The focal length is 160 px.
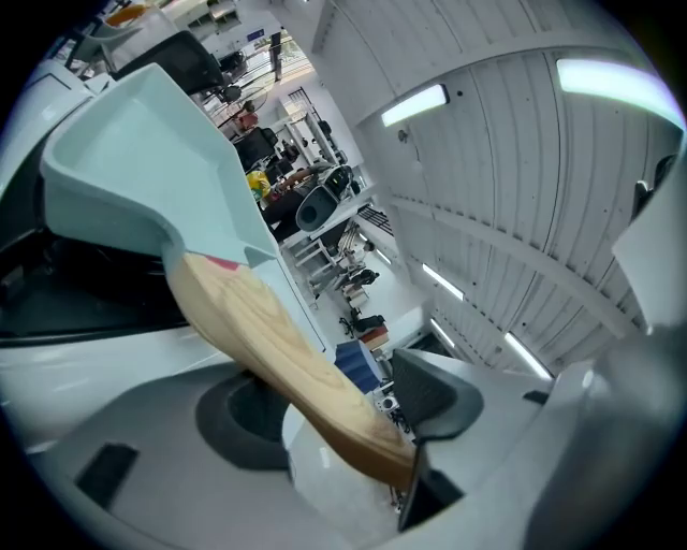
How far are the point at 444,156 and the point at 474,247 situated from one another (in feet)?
4.79

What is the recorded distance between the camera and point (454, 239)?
2547 mm

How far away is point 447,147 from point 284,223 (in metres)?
2.23

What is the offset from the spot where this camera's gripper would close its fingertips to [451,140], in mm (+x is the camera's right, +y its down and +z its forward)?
(1310, -1702, 1324)

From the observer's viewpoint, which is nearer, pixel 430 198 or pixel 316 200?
pixel 316 200

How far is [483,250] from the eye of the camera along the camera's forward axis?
2.03 metres

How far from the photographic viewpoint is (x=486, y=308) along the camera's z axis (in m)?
2.54

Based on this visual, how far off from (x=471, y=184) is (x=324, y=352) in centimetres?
247.4

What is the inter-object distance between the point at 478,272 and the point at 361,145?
337.8 centimetres

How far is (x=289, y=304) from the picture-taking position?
0.42 metres

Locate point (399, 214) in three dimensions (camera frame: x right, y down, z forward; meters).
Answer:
(1.429, -1.535, 3.896)

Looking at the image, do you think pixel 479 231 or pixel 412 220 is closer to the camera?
pixel 479 231

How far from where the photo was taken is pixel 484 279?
7.516 feet

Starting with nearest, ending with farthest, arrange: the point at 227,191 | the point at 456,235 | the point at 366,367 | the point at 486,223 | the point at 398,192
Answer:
the point at 227,191 < the point at 366,367 < the point at 486,223 < the point at 456,235 < the point at 398,192

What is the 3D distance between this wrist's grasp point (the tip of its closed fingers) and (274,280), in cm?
36.1

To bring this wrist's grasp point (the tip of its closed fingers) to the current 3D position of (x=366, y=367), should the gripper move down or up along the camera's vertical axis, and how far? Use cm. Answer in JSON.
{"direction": "down", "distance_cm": 79.4}

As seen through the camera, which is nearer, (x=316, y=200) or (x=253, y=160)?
(x=316, y=200)

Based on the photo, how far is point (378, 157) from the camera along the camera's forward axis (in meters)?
3.10

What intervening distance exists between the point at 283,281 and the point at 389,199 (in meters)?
3.88

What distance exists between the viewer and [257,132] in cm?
176.3

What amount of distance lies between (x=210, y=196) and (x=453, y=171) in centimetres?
264.2

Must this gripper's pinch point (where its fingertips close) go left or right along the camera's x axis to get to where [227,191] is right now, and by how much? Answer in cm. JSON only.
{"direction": "left", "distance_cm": 14.7}

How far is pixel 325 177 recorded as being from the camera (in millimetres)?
1355

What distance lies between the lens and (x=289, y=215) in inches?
57.98

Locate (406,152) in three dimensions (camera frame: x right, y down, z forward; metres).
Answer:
(1.059, -2.081, 2.279)

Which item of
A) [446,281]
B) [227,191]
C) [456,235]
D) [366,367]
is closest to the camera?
[227,191]

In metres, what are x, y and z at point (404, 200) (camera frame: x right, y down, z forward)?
(1.322, -1.626, 3.272)
